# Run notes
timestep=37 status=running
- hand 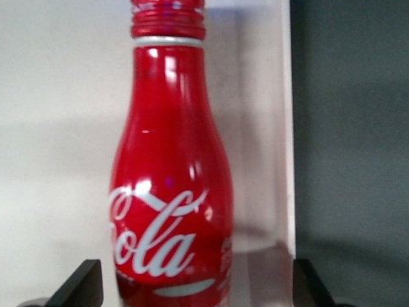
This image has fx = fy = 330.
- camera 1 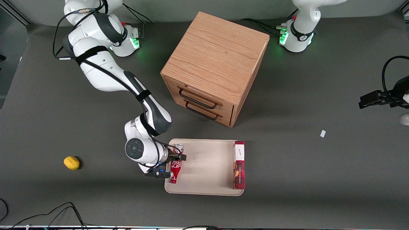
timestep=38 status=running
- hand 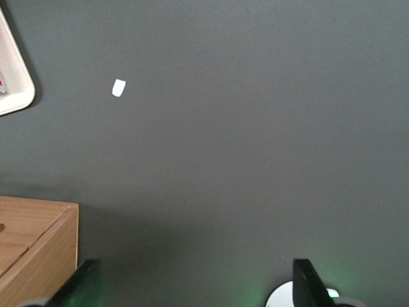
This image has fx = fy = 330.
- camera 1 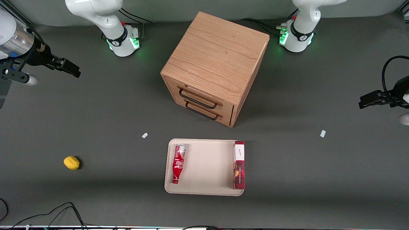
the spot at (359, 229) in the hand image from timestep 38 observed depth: 68.1cm
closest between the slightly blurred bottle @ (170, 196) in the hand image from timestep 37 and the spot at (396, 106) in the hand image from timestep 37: The slightly blurred bottle @ (170, 196) in the hand image from timestep 37
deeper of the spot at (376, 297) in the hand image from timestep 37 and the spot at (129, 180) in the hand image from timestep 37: The spot at (376, 297) in the hand image from timestep 37
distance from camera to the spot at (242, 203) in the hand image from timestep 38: 65.4cm
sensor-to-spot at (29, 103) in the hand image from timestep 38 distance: 58.7cm
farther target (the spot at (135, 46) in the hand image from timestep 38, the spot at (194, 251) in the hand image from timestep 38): The spot at (194, 251) in the hand image from timestep 38
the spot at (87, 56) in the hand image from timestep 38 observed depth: 57.3cm
